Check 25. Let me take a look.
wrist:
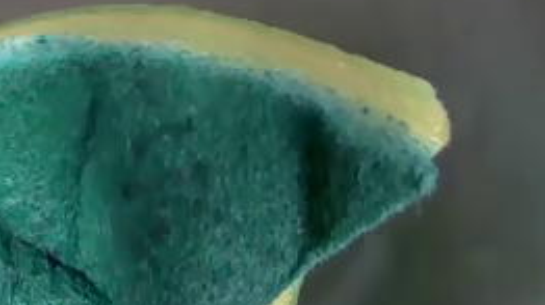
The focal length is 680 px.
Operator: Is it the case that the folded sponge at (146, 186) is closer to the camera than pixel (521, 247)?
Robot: Yes.
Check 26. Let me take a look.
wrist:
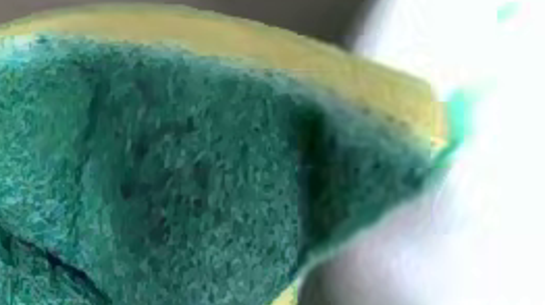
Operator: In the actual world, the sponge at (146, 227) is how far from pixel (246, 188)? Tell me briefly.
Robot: Best guess: 0.015 m.
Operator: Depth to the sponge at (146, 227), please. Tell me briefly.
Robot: Around 0.089 m.
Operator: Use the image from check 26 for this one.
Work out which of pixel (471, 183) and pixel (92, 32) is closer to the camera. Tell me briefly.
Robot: Pixel (92, 32).
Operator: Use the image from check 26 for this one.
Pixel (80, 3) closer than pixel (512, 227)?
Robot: Yes.
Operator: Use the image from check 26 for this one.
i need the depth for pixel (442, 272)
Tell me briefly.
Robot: It's 0.239 m away.
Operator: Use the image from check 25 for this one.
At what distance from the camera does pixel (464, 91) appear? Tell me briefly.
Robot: Roughly 0.248 m.
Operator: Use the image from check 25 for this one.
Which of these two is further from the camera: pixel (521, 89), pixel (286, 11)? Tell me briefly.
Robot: The farther one is pixel (521, 89).
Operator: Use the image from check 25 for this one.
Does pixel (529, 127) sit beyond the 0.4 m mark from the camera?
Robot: No.
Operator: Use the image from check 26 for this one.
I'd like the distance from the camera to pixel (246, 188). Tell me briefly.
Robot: Close to 0.092 m.
